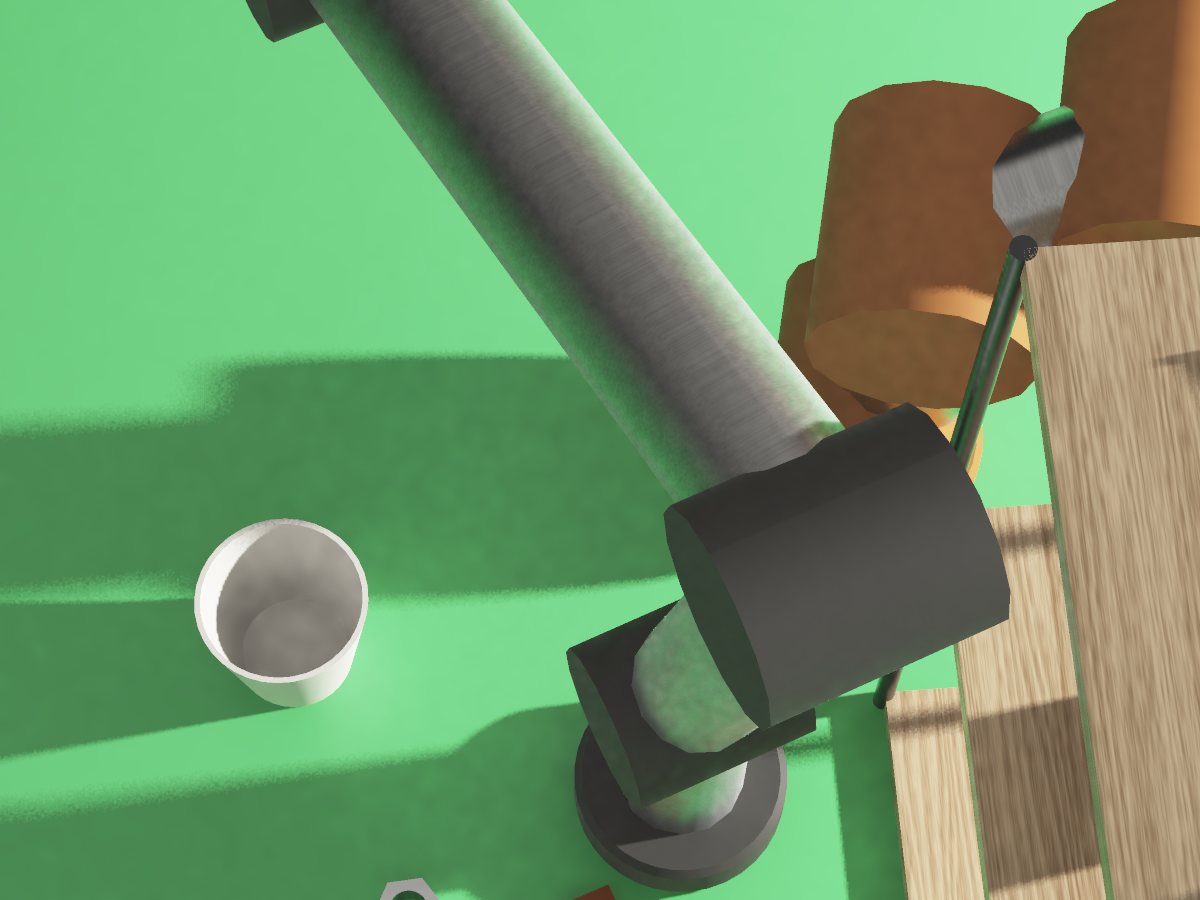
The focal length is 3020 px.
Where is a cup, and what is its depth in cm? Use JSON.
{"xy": [283, 609], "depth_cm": 167.4}
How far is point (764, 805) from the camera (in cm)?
160.2
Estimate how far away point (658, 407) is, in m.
1.096
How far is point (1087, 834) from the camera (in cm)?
133.4
